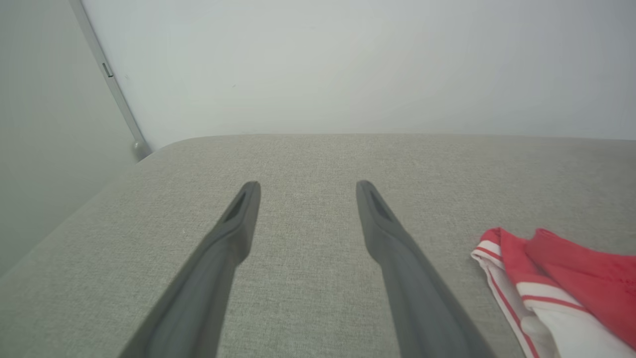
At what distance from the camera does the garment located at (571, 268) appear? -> Roughly 152 millimeters.
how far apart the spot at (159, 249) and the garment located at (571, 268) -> They're about 334 millimeters apart.
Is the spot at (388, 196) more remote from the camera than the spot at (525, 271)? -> yes
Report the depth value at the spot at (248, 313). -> Estimated at 178 millimeters.
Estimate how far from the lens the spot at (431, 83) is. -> The depth is 546 millimeters.
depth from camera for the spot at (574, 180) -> Roughly 278 millimeters.
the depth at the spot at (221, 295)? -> Estimated at 68 millimeters.
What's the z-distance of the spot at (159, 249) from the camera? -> Maybe 232 millimeters.
